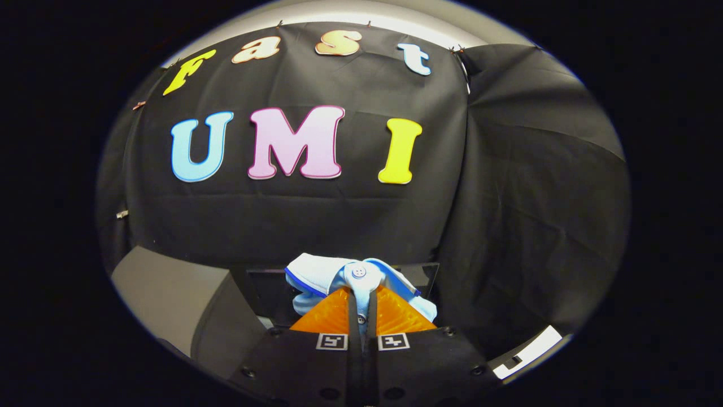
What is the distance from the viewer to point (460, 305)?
0.78 metres

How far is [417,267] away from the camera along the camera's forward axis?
34.6 cm

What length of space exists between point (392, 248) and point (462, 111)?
0.93m

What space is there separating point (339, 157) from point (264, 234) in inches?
18.66

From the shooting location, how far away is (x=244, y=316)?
256 millimetres

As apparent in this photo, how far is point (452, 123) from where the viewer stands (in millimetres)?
777

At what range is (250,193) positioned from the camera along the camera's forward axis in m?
0.62

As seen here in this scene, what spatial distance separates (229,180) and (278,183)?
212 mm

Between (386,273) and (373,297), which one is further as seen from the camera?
(386,273)

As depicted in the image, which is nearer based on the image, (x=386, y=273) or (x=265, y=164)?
(x=386, y=273)

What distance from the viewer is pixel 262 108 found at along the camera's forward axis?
0.52m

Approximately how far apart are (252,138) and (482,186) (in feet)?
3.28

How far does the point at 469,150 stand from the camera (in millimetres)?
796

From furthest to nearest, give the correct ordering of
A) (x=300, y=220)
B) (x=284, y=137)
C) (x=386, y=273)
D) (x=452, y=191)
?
(x=452, y=191), (x=300, y=220), (x=284, y=137), (x=386, y=273)

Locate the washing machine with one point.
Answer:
(265,291)

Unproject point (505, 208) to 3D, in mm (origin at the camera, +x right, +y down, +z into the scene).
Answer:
(585, -10, 622)

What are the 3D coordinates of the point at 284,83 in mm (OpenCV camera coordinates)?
(-319, -567, 499)

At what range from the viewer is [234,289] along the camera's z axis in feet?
0.83
